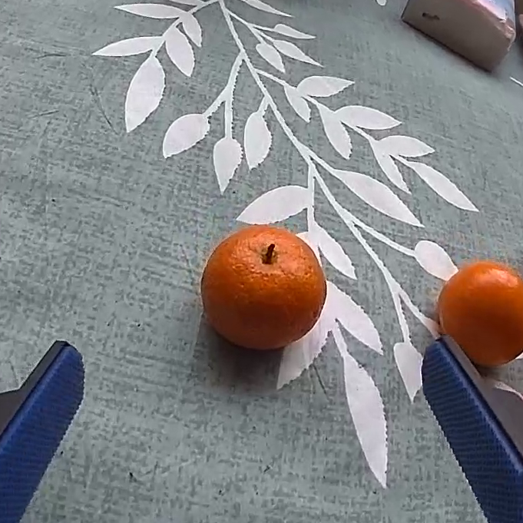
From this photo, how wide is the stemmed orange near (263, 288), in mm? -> I'd say 38 mm.
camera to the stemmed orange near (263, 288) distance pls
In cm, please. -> 13.5 cm, roughly.
